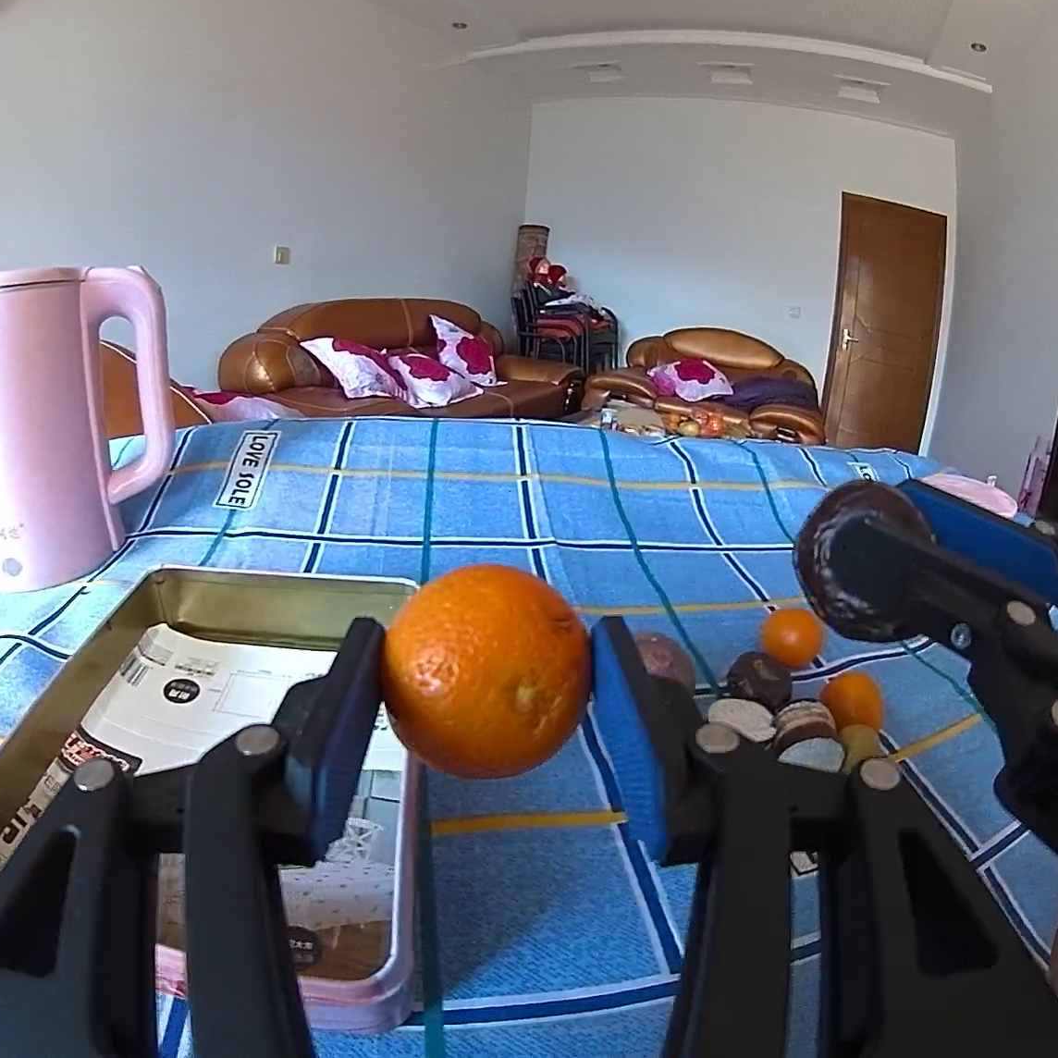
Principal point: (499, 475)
What is the 3D position of the pink kettle relative to the camera, given as x, y, z in cm with axes x forward, y right, z down?
28.8, -29.7, 0.3
